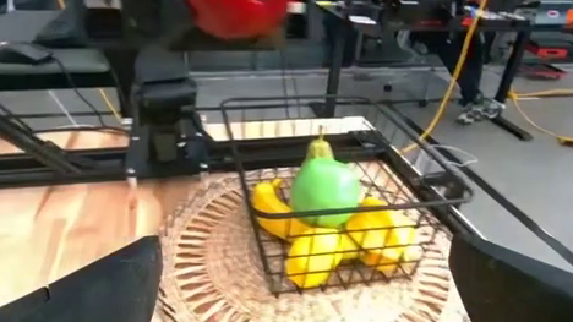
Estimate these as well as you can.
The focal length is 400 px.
deeper of pixel (49, 145) and the green apple at (327, 189) - Pixel (49, 145)
pixel (358, 137)/pixel (163, 279) closer to camera - Pixel (163, 279)
more remote of pixel (224, 203) and the lemon at (322, 256) - Pixel (224, 203)
pixel (214, 299) distance from viewpoint - 405 mm
distance between pixel (419, 131) and the green apple at (327, 189) - 2506 mm
nearest pick (pixel (419, 131), pixel (394, 65)) - Pixel (419, 131)
